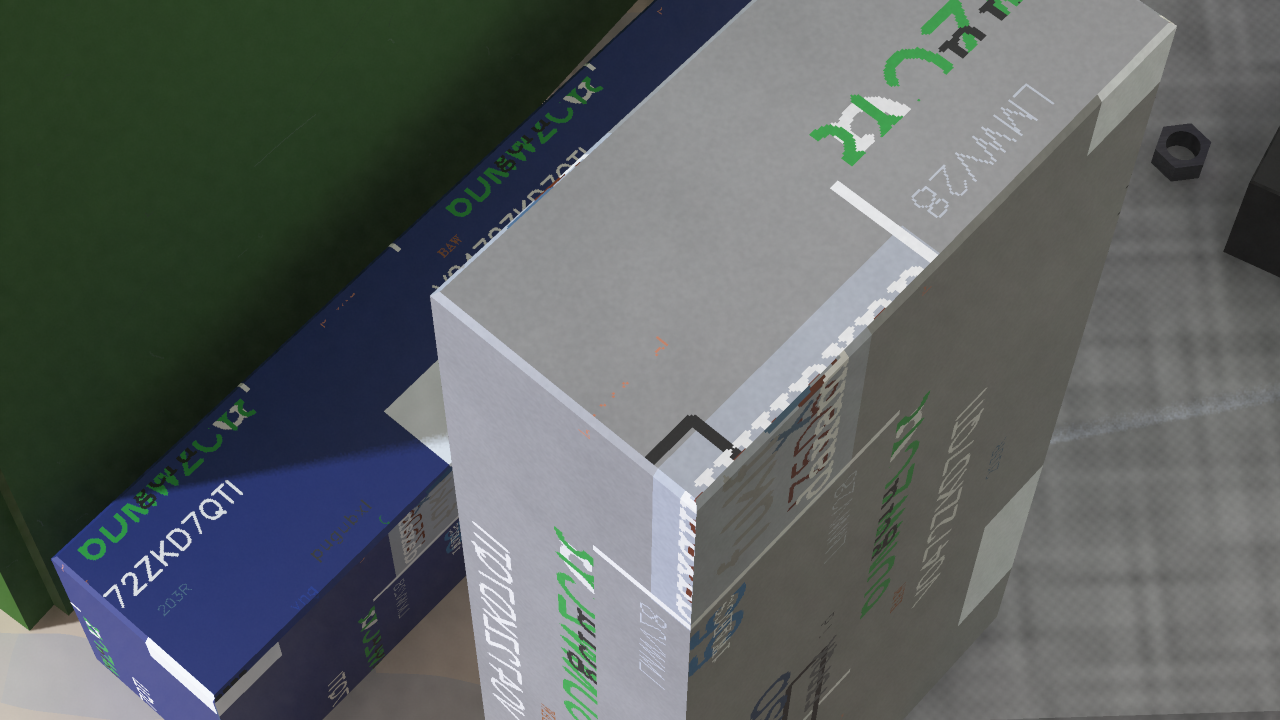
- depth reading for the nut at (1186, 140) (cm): 51.8
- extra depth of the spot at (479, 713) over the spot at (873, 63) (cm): 15.0
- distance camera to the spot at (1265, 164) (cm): 48.8
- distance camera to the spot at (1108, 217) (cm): 34.8
